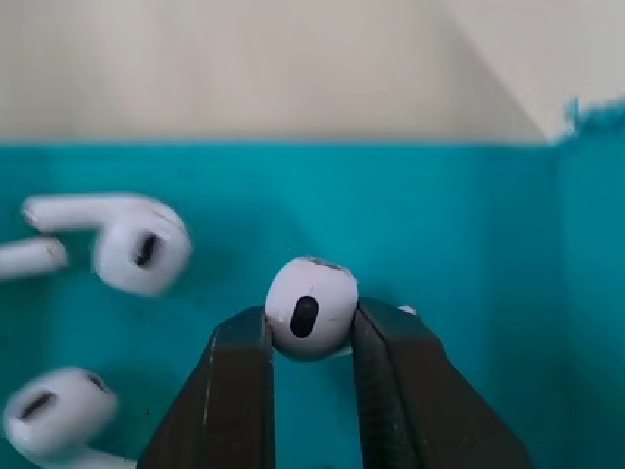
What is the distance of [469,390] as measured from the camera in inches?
2.72

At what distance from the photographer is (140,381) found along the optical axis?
0.369 ft

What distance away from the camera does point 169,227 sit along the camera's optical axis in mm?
105

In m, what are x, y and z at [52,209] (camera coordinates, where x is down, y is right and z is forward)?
(-0.005, -0.053, 0.115)

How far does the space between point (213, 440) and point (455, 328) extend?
75 millimetres

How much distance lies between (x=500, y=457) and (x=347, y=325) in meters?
0.038

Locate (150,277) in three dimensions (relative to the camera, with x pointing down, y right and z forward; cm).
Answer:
(0.8, -3.0, 10.5)

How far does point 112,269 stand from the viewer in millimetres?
105

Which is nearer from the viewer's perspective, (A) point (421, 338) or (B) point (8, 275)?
(A) point (421, 338)

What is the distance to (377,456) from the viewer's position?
0.074 meters

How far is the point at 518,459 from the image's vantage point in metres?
0.061

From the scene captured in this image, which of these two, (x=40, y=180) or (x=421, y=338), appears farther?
(x=40, y=180)

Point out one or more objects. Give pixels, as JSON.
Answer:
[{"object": "teal tray", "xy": [613, 363]}]

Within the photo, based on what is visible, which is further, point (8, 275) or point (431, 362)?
point (8, 275)

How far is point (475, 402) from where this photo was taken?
0.067 metres

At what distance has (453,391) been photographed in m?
0.068

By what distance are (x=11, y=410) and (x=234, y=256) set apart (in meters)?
0.051
